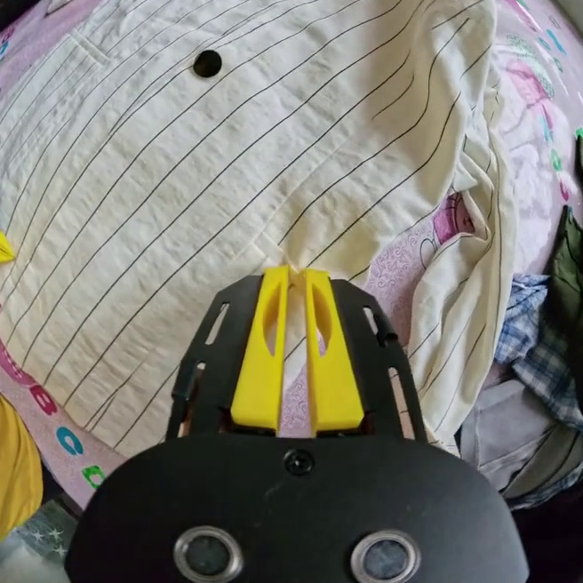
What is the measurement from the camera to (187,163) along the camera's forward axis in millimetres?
153

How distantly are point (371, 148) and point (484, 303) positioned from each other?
15.2 centimetres

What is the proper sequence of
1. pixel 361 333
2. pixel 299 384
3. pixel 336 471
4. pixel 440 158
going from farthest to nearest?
pixel 299 384
pixel 440 158
pixel 361 333
pixel 336 471

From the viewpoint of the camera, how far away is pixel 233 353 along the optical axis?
7.8 cm

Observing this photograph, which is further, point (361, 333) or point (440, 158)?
point (440, 158)

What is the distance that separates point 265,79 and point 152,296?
18.0 cm

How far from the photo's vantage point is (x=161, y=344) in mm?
168

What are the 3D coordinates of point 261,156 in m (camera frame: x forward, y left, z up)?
(0.153, 0.021, 0.091)

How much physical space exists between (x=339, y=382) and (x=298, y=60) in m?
0.216

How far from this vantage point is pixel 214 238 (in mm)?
160

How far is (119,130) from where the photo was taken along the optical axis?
13.9 centimetres

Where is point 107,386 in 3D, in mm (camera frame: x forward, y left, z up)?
(170, 154, -83)

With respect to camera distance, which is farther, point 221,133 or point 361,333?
point 221,133

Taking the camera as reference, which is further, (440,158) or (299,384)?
(299,384)

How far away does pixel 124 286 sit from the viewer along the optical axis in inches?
6.27

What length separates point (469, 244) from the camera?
0.591 feet

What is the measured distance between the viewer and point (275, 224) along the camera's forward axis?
16.3 cm

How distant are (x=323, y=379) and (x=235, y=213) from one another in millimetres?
125

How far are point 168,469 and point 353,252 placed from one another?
14.9cm

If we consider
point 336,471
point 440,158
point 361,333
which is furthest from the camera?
point 440,158

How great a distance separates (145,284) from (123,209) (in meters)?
0.058

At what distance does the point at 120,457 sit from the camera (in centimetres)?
17.8

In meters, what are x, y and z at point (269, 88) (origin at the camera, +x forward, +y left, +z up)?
(0.144, 0.017, 0.147)
